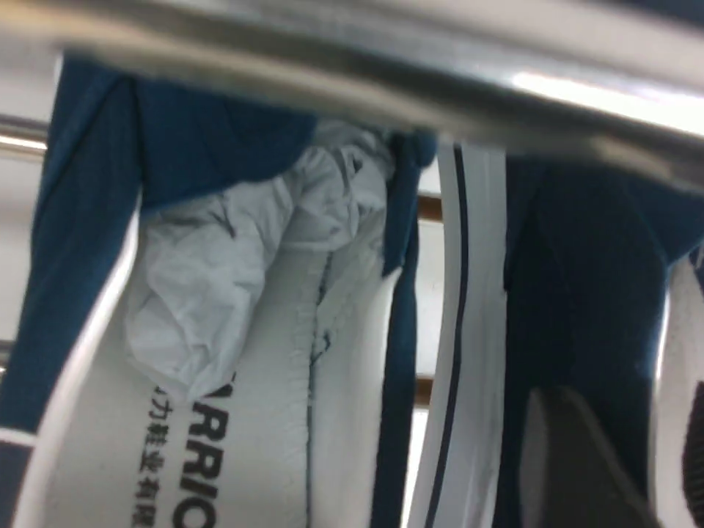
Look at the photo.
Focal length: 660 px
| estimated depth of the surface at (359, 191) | 12.9 cm |
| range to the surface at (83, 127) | 12.3 cm |
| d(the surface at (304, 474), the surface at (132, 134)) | 7.0 cm |
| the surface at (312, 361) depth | 13.3 cm |
